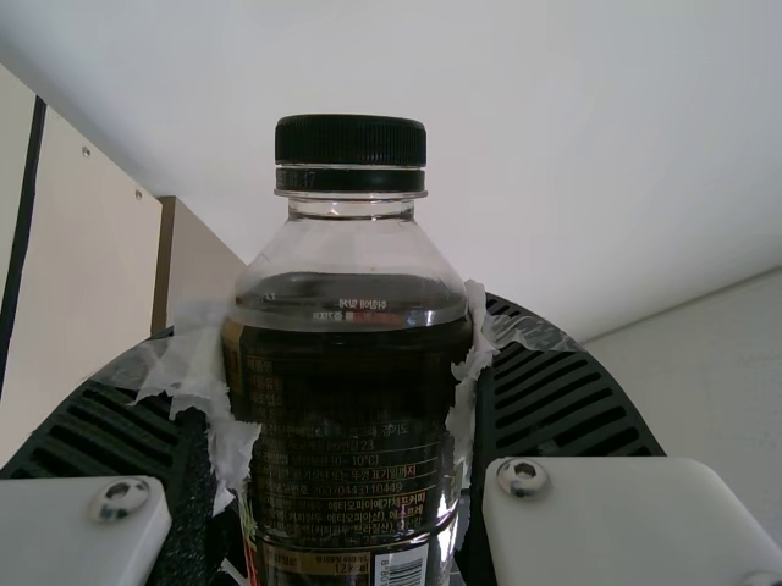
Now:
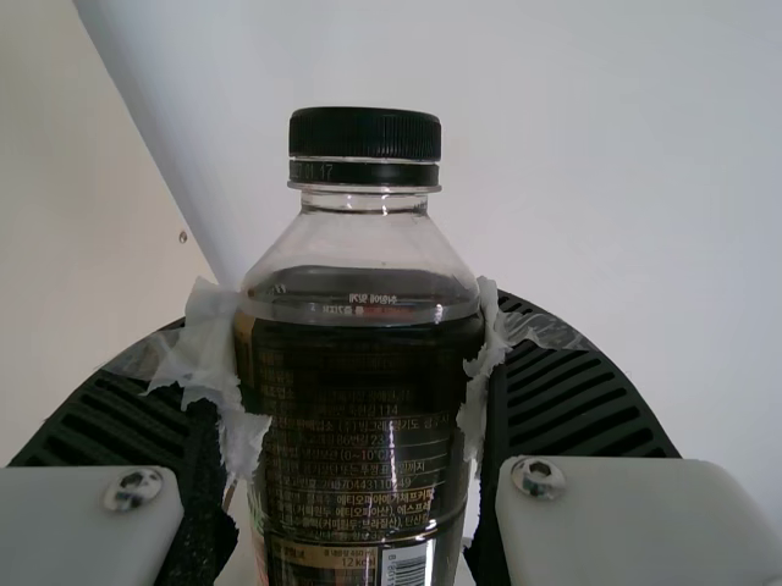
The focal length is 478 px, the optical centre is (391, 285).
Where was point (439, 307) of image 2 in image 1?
moved
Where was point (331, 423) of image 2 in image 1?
moved
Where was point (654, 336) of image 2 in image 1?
[578, 40]
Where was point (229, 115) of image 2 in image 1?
out of view
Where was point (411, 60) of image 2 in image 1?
out of view
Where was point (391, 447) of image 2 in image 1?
moved
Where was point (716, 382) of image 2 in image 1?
[657, 97]
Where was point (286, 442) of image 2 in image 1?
on the gripper
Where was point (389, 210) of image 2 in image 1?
moved
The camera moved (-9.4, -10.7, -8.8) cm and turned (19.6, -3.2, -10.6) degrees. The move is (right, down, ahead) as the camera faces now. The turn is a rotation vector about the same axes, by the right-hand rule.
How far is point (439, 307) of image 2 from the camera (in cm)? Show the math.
Match in image 1: it moved, so can't triangulate
Depth by eye: about 9.7 cm
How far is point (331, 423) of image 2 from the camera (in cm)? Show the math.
Match in image 1: it moved, so can't triangulate
Depth by eye: about 9.3 cm
